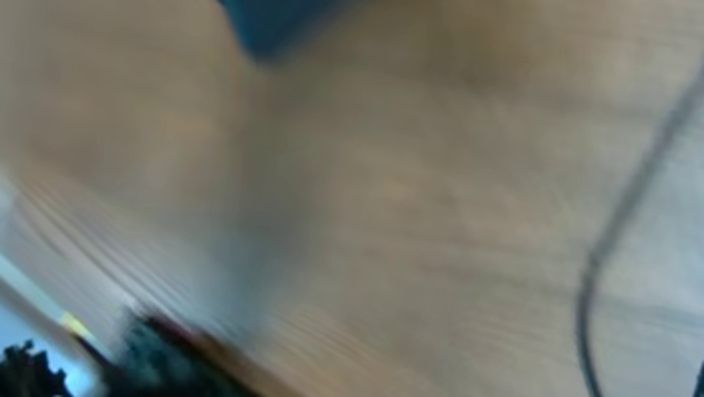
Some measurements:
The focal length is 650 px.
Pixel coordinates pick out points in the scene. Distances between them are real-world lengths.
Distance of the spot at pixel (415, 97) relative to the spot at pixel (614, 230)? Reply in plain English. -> Looks like 17.4 centimetres.
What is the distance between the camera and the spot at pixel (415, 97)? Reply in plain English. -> The spot at pixel (415, 97) sits about 47.8 centimetres away.
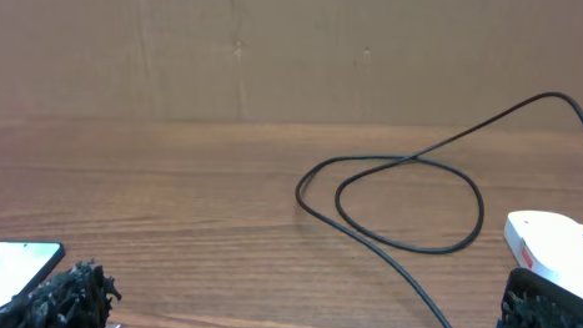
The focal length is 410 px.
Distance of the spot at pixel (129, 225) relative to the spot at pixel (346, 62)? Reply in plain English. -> Looks like 36.0 centimetres.
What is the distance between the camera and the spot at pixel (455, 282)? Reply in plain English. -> The spot at pixel (455, 282) sits about 33.2 centimetres away.
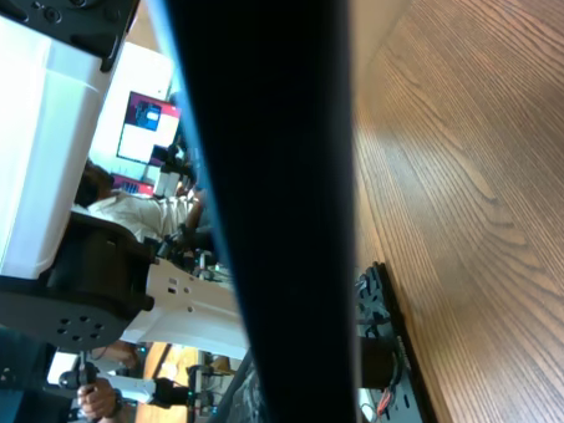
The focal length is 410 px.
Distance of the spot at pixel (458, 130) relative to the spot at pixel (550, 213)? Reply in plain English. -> Looks like 18.8 centimetres.
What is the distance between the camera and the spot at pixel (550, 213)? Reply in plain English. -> The spot at pixel (550, 213) sits about 38.7 centimetres away.
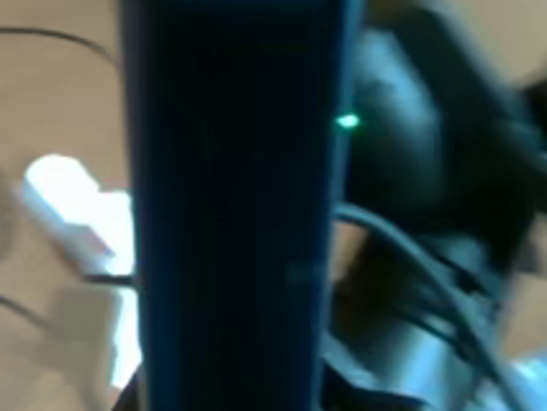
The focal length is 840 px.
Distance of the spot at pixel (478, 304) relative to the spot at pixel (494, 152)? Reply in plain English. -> Looks like 4.7 centimetres.
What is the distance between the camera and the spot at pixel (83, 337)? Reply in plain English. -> The spot at pixel (83, 337) sits about 66.2 centimetres away.
